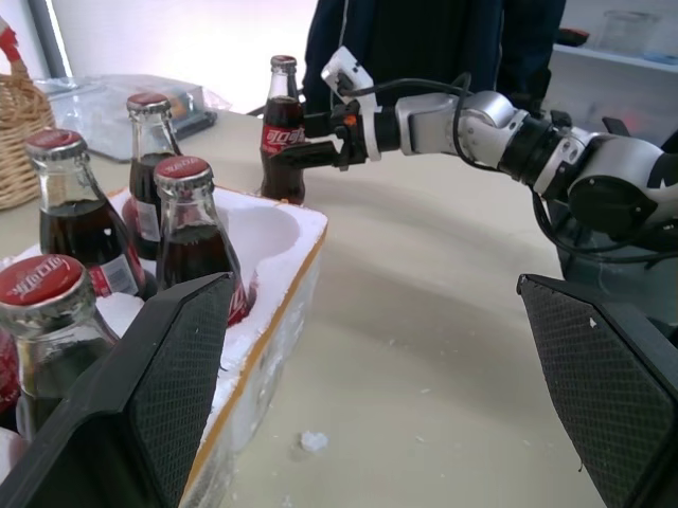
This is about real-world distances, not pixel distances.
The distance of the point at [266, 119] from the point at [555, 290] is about 43 cm.
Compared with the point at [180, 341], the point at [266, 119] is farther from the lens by 39 cm.
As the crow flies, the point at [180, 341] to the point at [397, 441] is 26 cm.
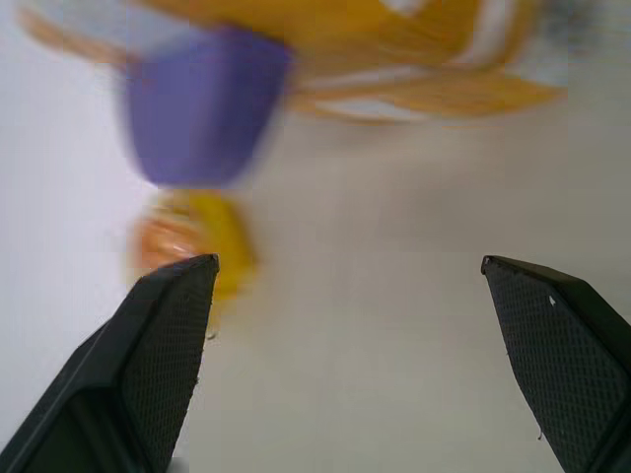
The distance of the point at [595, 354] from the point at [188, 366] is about 7 cm.
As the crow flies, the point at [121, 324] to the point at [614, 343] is 8 cm.
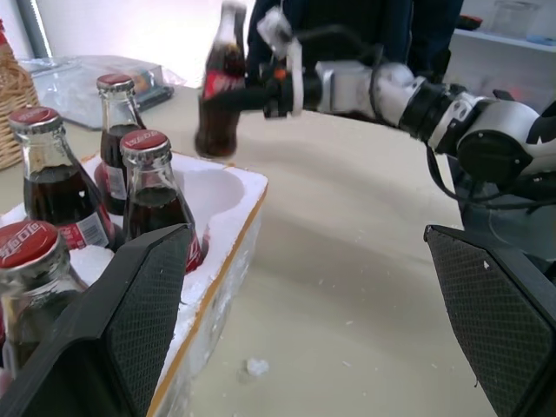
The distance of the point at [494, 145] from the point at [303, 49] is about 21 cm.
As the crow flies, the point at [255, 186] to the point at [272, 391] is 17 cm.
